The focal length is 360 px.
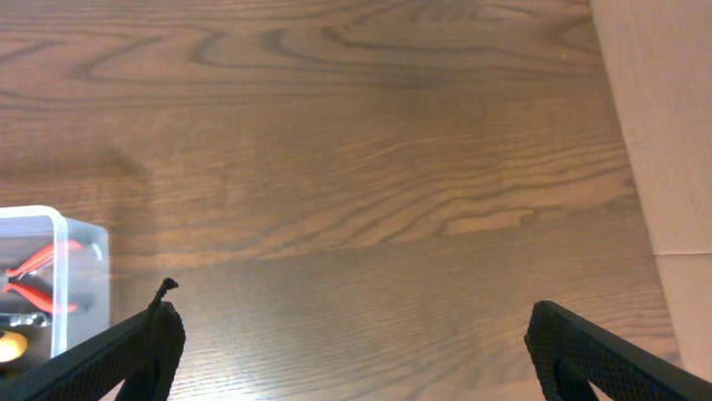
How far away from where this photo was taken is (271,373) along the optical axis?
396mm

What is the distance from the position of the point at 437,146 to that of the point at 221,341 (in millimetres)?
344

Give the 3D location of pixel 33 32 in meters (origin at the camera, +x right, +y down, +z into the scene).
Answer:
(-0.388, -0.202, 0.427)

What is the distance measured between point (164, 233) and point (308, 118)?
0.705 ft

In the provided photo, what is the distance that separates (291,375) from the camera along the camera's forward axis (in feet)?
1.306

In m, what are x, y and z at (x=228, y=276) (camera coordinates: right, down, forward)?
(-0.144, 0.086, 0.408)

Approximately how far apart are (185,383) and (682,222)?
0.609 metres

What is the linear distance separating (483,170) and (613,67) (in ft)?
0.817

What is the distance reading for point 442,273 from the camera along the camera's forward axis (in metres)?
0.436

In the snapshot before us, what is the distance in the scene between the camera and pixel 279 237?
1.380 ft

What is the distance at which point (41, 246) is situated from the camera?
0.390 meters

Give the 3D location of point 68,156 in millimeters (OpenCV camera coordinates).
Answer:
(-331, -51, 409)

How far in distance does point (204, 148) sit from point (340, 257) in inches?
8.16

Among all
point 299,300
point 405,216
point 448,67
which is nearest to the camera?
point 299,300

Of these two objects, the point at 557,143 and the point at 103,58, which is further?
the point at 557,143

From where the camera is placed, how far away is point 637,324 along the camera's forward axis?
0.454 meters

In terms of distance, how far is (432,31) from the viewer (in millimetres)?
488

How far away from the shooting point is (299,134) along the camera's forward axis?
0.444m

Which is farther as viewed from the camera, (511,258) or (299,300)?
(511,258)

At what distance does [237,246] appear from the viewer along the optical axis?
0.414 m

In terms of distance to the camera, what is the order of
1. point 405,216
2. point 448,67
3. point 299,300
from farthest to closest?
point 448,67 → point 405,216 → point 299,300

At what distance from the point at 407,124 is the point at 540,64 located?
21.5 centimetres
